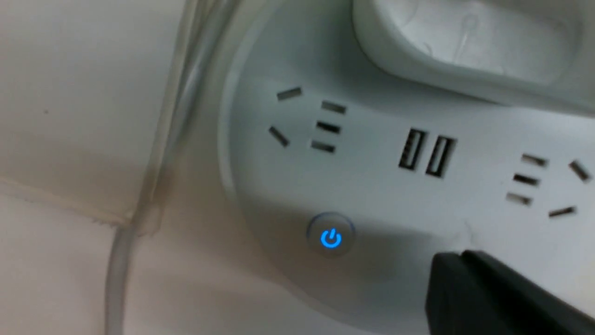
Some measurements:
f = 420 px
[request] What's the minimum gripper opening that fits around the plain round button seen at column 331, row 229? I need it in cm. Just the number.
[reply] 1.6
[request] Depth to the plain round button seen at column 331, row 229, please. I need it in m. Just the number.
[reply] 0.135
